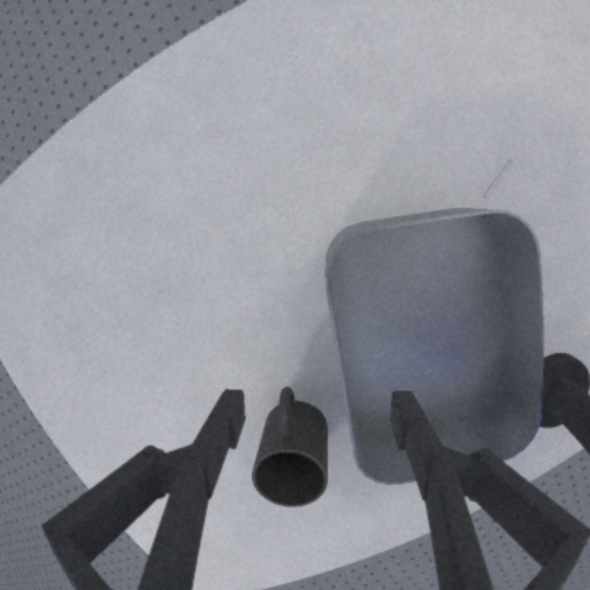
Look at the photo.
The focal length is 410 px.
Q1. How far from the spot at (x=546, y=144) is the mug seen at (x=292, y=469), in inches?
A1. 17.1 in

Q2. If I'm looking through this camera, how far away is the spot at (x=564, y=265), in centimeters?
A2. 37.9 cm

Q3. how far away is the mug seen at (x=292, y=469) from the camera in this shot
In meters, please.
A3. 0.413 m

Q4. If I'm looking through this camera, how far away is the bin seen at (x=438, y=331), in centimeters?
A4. 40.2 cm

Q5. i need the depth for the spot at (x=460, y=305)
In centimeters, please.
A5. 39.4 cm

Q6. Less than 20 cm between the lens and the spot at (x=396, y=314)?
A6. nope

